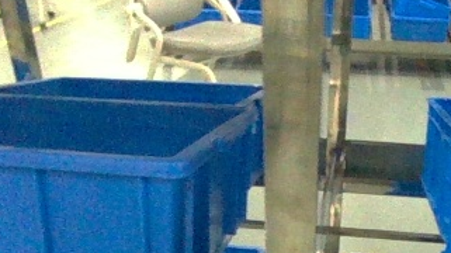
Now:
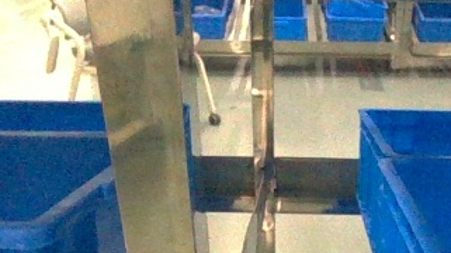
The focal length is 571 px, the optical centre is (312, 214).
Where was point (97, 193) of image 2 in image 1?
[213, 145]
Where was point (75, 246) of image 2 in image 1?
[198, 184]
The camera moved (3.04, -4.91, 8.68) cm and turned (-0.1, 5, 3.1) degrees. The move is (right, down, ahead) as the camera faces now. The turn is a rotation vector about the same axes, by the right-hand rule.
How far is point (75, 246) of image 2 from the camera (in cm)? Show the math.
Match in image 1: (198, 184)
Lens distortion: small
Corrected for the turn = (198, 184) rotated by (0.1, -5, -3.1) degrees = (144, 190)
Parallax in x = 144 - 75 = 69 px
Pixels from centre = 144 - 312 = -168 px
Depth = (focal length · move right - pixels from centre · move ahead) / parallax = (571 · 3.04 - (-168) · 8.68) / 69 = (1735.84 - (-1458.24)) / 69 = 3194.08 / 69 = 46.3 cm
